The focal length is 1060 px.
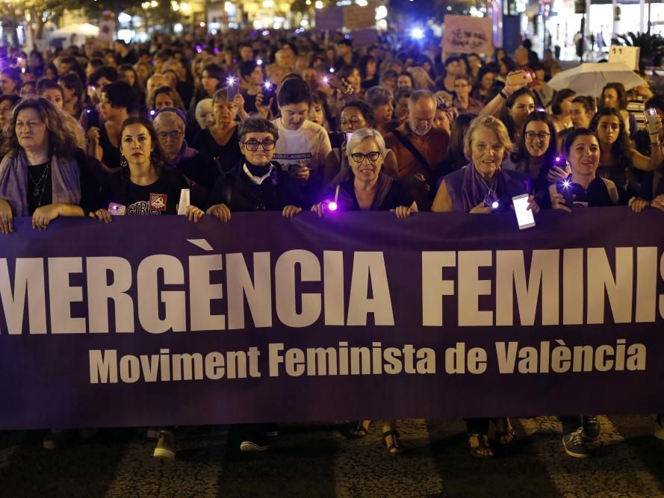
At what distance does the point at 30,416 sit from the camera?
5.37m

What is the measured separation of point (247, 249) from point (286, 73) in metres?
8.50

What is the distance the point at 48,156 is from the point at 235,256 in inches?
55.0

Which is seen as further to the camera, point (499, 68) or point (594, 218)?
point (499, 68)

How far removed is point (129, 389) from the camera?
17.6 feet

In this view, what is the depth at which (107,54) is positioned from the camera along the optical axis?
2034 centimetres

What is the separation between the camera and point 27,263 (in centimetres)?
527

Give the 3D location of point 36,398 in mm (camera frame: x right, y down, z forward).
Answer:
(-1498, 756, 5371)

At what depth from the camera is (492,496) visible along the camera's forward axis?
5086 millimetres

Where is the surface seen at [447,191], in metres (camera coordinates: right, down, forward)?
(0.67, -0.33, 6.11)

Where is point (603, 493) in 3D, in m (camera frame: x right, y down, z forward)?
(1.31, 1.17, 5.10)

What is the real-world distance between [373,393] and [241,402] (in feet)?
2.21

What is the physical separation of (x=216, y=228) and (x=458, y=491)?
1760mm

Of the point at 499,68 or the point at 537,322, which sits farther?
the point at 499,68

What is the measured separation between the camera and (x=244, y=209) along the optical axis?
597cm

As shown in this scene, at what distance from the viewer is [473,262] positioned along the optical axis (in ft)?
17.5

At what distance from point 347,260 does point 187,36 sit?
1748 inches

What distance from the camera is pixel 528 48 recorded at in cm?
1778

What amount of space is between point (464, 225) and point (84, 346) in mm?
2002

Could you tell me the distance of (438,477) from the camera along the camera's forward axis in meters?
5.32

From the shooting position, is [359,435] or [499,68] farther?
[499,68]
